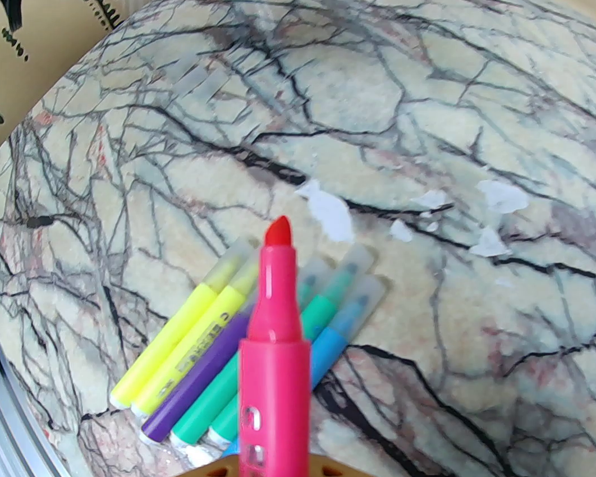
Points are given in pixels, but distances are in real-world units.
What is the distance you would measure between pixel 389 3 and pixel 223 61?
190 mm

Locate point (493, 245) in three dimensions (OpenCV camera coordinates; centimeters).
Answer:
(11.6, 0.3, 20.2)

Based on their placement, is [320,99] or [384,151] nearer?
[384,151]

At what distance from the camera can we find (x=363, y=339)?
19.5 centimetres

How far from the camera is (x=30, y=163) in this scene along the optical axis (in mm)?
362

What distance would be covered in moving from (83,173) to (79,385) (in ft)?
0.66

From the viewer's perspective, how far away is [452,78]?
26.7 cm

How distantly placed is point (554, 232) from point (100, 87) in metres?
0.48

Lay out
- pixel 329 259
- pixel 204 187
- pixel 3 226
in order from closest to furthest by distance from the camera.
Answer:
pixel 329 259, pixel 204 187, pixel 3 226

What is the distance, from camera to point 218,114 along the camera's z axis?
0.30 metres

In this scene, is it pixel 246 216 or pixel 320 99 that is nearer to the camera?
pixel 246 216

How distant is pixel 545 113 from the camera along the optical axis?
235mm

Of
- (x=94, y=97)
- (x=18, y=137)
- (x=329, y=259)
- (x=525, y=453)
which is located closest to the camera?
(x=525, y=453)

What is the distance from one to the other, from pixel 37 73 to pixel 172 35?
0.966 ft

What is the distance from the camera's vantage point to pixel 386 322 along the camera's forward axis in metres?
0.20

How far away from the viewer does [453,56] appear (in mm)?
280

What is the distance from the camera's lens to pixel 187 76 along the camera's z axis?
13.56 inches

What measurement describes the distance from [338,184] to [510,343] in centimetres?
14.6

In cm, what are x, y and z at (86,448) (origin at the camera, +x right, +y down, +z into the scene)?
(-14.2, 14.2, 19.4)

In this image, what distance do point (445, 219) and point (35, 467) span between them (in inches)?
13.69

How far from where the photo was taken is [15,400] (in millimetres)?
222

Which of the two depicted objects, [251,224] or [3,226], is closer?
[251,224]

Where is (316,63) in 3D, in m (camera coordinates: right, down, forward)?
(0.018, -0.154, 0.307)
